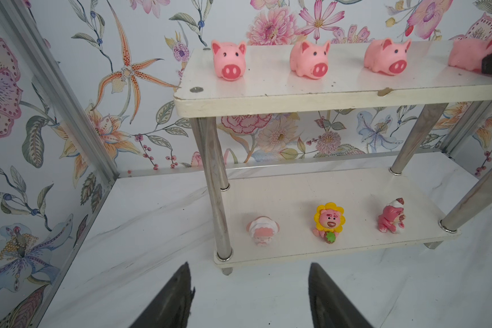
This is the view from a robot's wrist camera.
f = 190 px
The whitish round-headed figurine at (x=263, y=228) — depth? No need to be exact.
Roughly 332 mm from the viewpoint.
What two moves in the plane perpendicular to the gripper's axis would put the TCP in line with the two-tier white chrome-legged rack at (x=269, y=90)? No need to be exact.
The gripper should go 16 mm to the right and 68 mm up.
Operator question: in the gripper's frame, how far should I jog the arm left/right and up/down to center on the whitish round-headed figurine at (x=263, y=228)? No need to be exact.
The in-plane displacement from the gripper axis to the whitish round-headed figurine at (x=263, y=228) amounts to 22 mm to the right and 152 mm down.
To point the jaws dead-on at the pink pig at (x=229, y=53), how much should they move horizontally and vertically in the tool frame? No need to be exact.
In the gripper's frame, pointing the fingers straight at the pink pig at (x=229, y=53) calls for a shift of 19 mm to the left and 95 mm up.
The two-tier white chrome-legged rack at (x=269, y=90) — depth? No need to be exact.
Roughly 168 mm from the viewpoint.
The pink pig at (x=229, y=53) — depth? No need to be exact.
Roughly 175 mm from the viewpoint.
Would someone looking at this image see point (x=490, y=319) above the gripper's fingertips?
No.
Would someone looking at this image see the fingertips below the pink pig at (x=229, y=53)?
Yes.
